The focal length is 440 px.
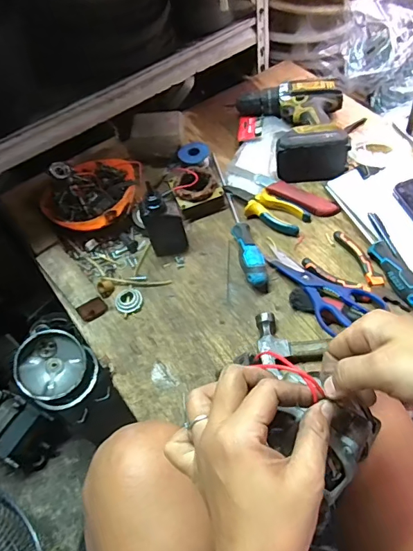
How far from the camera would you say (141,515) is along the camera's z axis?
384mm

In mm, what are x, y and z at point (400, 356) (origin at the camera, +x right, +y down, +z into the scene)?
(109, 45, 240)

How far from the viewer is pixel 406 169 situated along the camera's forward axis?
2.328 feet

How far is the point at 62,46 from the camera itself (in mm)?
753

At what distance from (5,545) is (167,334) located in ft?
1.70

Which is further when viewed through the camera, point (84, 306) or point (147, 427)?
point (84, 306)

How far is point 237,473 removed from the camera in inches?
9.78

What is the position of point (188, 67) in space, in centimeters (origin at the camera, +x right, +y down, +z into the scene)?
(-3.4, -40.0, 86.3)

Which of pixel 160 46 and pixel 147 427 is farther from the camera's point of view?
pixel 160 46

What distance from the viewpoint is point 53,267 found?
66.1 centimetres

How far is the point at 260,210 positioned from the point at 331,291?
0.616 ft

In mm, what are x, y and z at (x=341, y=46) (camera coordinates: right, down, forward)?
(296, -497, 954)

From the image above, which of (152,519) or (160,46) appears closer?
(152,519)

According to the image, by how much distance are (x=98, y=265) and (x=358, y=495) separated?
0.48 metres

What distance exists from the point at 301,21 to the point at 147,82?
0.40 m

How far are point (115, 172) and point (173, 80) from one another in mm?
258

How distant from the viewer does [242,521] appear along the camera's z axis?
0.795 ft

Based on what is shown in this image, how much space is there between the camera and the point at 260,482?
246 mm

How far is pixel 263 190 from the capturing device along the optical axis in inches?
28.44

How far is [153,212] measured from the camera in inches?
24.69

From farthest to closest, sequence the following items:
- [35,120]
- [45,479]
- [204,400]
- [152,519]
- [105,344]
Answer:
[45,479] → [35,120] → [105,344] → [152,519] → [204,400]

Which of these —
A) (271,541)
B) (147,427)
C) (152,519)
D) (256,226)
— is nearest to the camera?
(271,541)

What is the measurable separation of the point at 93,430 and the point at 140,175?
50.9 centimetres
